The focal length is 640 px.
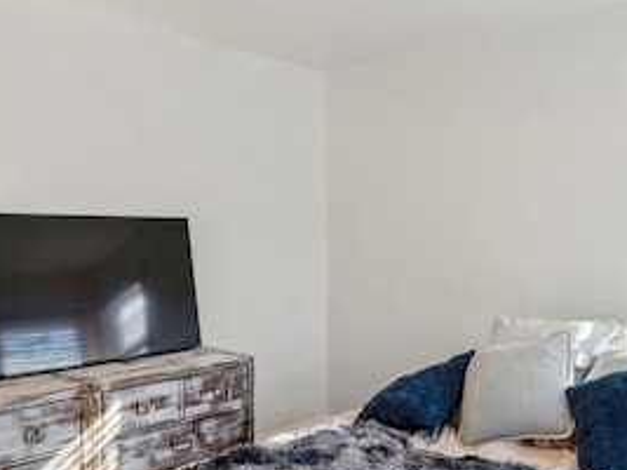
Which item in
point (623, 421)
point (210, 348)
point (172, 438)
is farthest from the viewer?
point (210, 348)

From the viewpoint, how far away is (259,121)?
13.8 feet

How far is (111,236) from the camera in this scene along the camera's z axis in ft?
11.5

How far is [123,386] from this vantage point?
9.80 ft

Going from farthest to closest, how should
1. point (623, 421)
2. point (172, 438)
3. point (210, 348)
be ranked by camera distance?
point (210, 348) > point (172, 438) > point (623, 421)

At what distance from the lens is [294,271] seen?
4.36 metres

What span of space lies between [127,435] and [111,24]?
207 cm

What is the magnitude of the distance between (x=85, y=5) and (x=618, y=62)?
104 inches

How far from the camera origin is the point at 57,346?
3.23 m

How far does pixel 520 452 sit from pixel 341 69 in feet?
9.42

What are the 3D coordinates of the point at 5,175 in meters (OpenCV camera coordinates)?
(-1.38, -0.27, 3.30)

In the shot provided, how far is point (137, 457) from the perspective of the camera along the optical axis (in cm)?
302

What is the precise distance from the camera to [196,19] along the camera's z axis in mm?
3599

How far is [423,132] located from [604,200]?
1241mm

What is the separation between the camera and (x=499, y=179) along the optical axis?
11.4ft

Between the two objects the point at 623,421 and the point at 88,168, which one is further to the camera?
the point at 88,168

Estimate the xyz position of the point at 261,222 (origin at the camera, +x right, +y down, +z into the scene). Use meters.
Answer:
(-0.29, -0.08, 4.20)

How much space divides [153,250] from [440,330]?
1662 mm

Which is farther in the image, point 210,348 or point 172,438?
point 210,348

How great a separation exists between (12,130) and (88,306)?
2.92 ft

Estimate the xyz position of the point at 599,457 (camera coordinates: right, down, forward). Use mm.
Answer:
(963, 746, 2012)

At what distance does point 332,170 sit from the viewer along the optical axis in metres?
4.47
